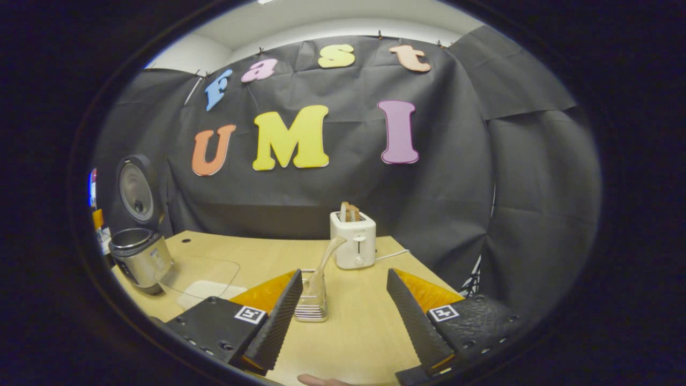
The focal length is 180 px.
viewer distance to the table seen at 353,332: 244 millimeters
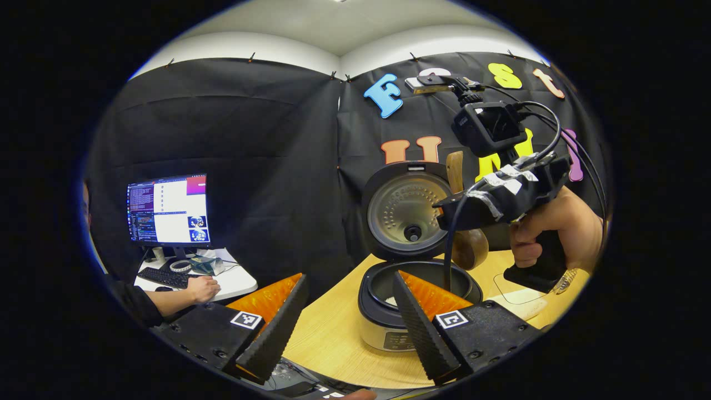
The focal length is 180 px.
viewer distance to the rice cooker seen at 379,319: 190 millimeters
